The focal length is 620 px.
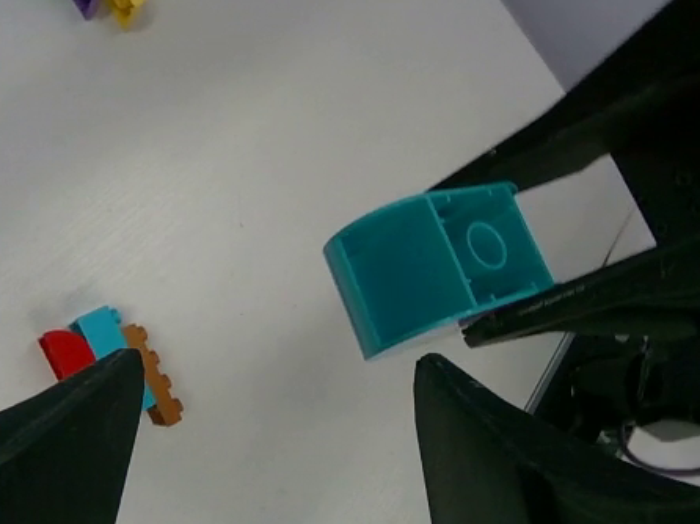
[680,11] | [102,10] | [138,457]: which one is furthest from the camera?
[102,10]

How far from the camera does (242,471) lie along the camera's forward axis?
0.392 metres

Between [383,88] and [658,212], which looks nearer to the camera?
[658,212]

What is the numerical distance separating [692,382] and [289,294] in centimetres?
30.0

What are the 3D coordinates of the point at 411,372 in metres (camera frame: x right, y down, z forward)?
(0.048, 0.087, 0.485)

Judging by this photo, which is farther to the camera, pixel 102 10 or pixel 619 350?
pixel 619 350

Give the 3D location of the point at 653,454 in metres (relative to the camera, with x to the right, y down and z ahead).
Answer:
(0.300, 0.191, 0.621)

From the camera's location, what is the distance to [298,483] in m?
0.413

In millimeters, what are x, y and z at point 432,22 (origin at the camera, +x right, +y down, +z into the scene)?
(73, -217, 576)

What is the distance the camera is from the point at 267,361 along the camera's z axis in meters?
0.418

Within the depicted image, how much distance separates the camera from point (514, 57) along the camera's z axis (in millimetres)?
632

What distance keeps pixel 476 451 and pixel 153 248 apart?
0.330m

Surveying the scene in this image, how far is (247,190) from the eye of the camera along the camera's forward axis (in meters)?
0.436

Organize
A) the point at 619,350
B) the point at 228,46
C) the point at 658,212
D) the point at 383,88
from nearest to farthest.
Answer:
the point at 658,212 < the point at 228,46 < the point at 383,88 < the point at 619,350

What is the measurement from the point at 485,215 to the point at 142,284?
0.899 ft

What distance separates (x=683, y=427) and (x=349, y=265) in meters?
0.424

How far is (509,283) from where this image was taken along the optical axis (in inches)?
6.33

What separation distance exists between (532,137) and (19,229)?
0.303 meters

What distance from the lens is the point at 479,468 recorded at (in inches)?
3.75

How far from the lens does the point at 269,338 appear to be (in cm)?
42.2

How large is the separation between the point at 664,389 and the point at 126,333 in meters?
0.389

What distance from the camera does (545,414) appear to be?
0.550 m

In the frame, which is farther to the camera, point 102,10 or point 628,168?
point 102,10
